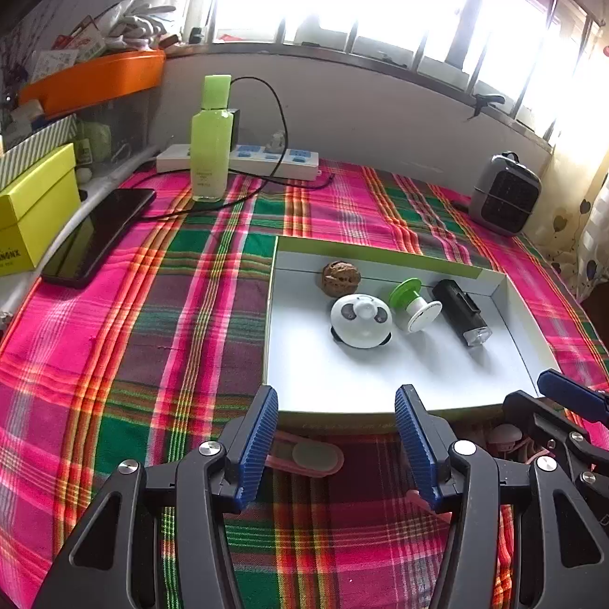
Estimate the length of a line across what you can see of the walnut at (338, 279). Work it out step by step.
Real span ≈ 3.2 cm
Edges: (321, 279), (360, 279)
Span in pixels = 360 - 321 = 39 px
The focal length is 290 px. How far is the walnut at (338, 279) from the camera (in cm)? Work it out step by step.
Distance from the camera = focal length · real span / span in pixels = 290 · 3.2 / 39 = 23.8 cm
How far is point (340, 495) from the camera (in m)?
0.14
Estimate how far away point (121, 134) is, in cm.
31.9
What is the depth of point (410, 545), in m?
0.12
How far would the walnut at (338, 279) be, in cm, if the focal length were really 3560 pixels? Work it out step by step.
Distance from the camera = focal length · real span / span in pixels = 3560 · 3.2 / 39 = 292.1 cm
